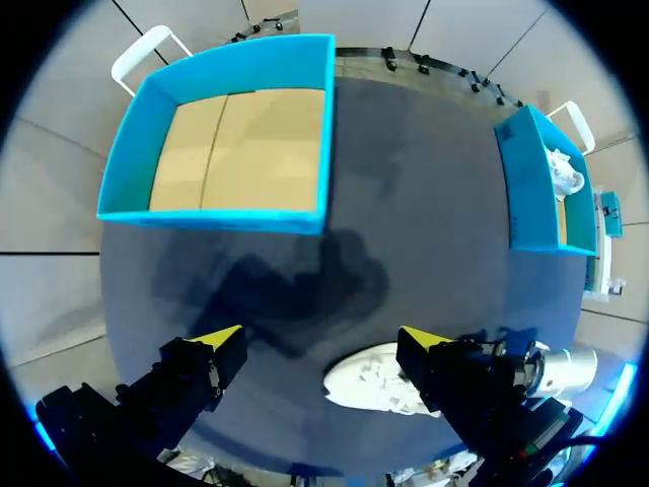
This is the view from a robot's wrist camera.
What's the camera depth reading for point (291, 93)?
33.3 cm
Looking at this photo, what's the depth of point (243, 121)?
33.4 cm
Quick check: how far is point (340, 237) from point (190, 318)?
31.4 cm
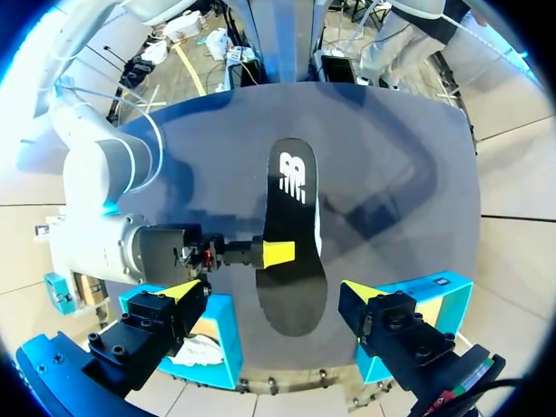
What's the camera depth reading for point (304, 304)?
21.9 cm
Looking at this photo, what's the depth of point (279, 165)?
22.0 cm
Quick check: how far is point (218, 174) from point (284, 236)?
38.0 cm
